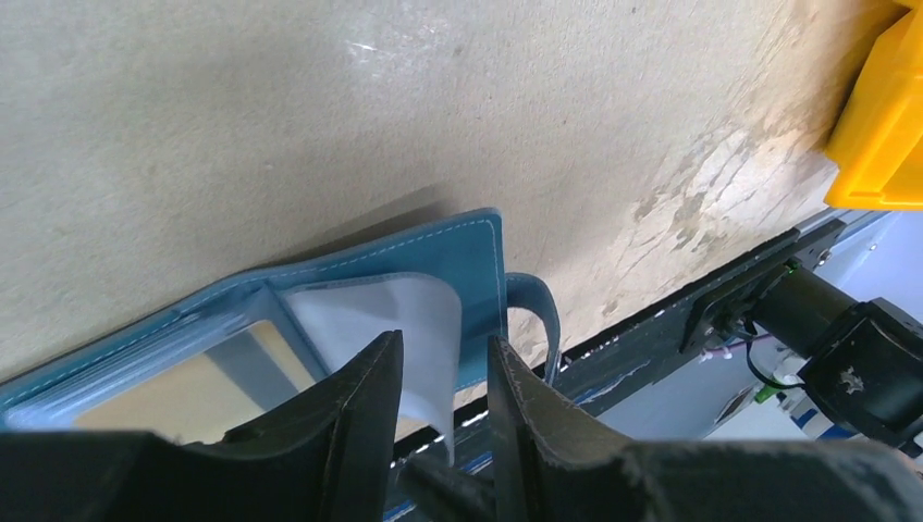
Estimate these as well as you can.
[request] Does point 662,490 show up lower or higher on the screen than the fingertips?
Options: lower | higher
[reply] lower
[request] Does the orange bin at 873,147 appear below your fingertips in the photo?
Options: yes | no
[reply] no
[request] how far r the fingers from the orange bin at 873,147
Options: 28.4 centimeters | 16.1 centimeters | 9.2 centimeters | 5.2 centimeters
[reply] 28.4 centimeters
